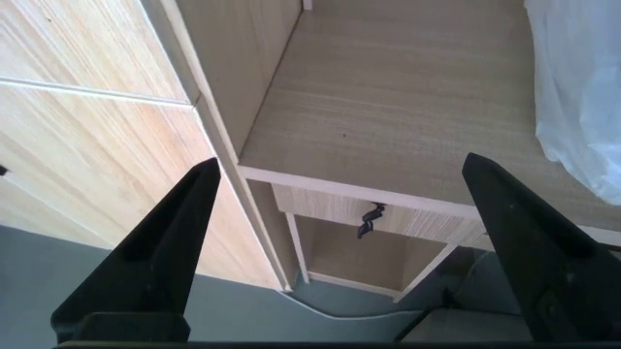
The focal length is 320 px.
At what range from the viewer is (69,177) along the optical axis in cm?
47.0

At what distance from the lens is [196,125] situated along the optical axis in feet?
0.955

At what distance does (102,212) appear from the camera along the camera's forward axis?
58.8cm

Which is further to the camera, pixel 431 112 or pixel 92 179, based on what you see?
pixel 92 179

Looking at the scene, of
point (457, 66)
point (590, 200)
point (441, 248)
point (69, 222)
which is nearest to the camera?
point (590, 200)

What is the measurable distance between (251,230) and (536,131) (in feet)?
1.313

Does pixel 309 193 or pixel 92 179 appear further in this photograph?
pixel 92 179

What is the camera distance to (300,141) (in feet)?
1.245

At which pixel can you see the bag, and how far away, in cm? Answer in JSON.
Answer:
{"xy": [582, 87], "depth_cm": 29.8}

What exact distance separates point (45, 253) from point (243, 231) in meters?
0.958

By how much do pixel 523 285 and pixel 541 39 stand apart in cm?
42.7

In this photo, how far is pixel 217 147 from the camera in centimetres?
32.4

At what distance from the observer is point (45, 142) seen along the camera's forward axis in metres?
0.385

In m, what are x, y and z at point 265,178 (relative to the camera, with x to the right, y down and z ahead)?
(-0.052, -0.002, 0.373)

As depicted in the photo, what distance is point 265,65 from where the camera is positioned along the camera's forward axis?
40.4cm

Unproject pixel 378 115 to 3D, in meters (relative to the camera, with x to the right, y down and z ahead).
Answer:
(0.086, -0.081, 0.397)

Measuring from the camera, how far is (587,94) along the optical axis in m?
0.293

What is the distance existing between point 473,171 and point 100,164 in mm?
438
